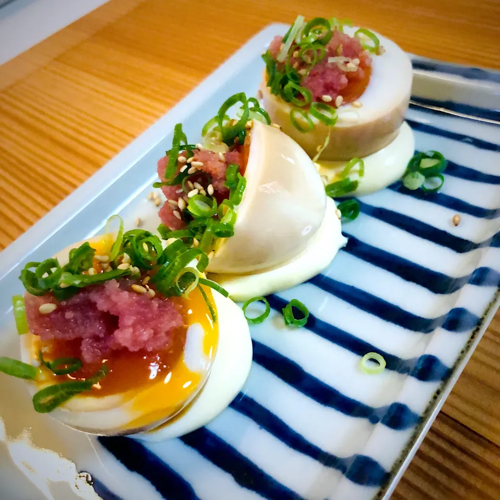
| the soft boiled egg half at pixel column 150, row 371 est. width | 5 centimeters. |
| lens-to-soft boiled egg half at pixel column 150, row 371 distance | 14 centimeters. |
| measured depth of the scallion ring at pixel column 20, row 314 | 15 centimeters. |
